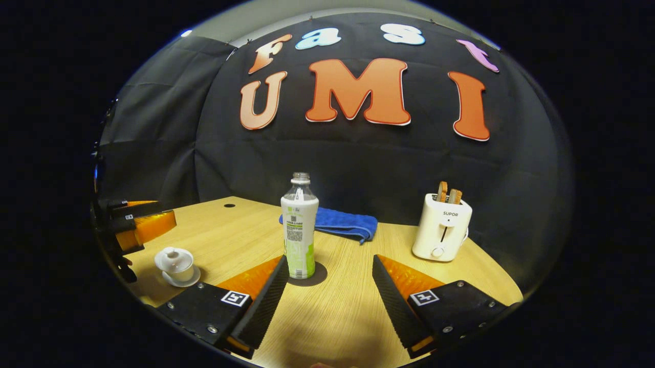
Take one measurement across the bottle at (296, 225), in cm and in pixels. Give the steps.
True size ≈ 5.1 cm
Edge pixels: (282, 225), (314, 225)
Size in pixels = 314 - 282 = 32 px
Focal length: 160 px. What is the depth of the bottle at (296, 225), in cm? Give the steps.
Distance = focal length × true size / size in pixels = 160 × 5.1 / 32 = 25.5 cm
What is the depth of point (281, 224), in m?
0.53
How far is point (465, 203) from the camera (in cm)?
31.9
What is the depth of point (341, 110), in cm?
51.0
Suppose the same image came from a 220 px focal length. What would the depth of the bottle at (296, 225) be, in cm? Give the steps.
Distance = focal length × true size / size in pixels = 220 × 5.1 / 32 = 35.1 cm
